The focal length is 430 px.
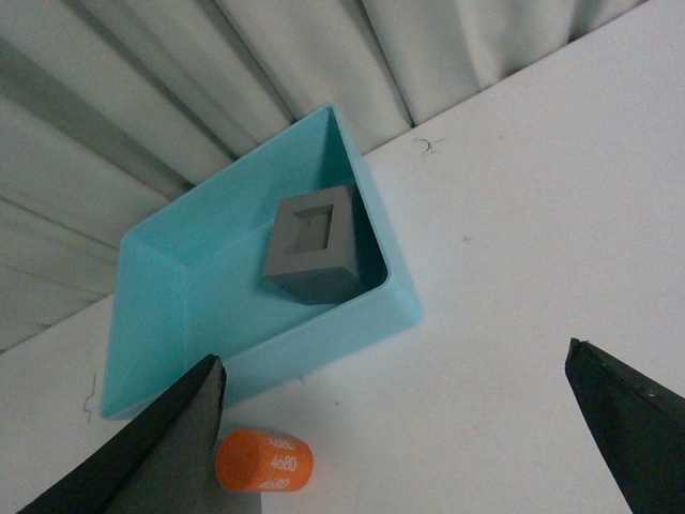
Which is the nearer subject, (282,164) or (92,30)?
(92,30)

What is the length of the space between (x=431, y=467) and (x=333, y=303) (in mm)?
186

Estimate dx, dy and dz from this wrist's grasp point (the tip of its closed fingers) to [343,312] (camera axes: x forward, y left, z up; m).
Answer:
(0.234, 0.008, -0.017)

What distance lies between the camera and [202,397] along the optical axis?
0.087 metres

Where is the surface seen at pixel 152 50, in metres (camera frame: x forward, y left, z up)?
(0.367, 0.166, 0.184)

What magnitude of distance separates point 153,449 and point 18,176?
49.7cm

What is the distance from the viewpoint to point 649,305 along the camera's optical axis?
1.061 ft

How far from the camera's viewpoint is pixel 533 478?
0.310 m

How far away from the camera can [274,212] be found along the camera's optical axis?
1.786 ft

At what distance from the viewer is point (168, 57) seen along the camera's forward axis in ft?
1.222

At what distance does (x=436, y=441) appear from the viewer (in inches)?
13.84

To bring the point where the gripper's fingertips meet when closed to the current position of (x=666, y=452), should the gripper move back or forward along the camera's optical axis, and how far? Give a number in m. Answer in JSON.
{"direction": "back", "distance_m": 0.027}

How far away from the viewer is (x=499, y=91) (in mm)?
478

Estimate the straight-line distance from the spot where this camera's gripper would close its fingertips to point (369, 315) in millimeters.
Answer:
254

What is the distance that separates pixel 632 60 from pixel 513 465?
1.312 feet

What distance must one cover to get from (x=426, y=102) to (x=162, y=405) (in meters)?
0.475

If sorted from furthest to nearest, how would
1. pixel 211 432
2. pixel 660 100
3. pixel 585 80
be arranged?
pixel 585 80 → pixel 660 100 → pixel 211 432

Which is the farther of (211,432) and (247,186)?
(247,186)

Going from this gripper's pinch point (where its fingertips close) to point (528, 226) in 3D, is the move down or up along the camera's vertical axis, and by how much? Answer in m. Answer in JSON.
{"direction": "up", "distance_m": 0.056}

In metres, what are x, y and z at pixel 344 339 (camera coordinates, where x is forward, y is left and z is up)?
(0.383, -0.001, -0.070)

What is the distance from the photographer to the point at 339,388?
0.413 metres

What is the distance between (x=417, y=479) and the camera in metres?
0.346

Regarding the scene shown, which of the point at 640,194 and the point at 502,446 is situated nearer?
the point at 502,446

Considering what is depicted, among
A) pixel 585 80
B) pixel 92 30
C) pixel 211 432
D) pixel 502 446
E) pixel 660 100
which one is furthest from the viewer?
pixel 585 80

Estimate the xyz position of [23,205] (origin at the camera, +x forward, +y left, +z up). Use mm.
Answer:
(477, 362, 65)

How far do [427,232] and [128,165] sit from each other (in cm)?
34.8

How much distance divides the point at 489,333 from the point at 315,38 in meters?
0.312
